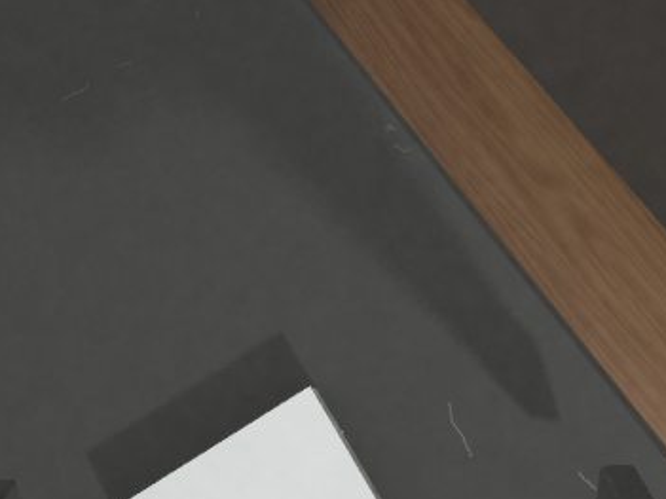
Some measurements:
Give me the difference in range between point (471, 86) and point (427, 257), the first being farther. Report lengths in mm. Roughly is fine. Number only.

879

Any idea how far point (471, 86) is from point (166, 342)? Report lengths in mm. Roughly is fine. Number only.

941

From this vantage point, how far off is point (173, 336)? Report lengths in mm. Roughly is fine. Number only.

167

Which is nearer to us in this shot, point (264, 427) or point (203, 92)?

point (264, 427)

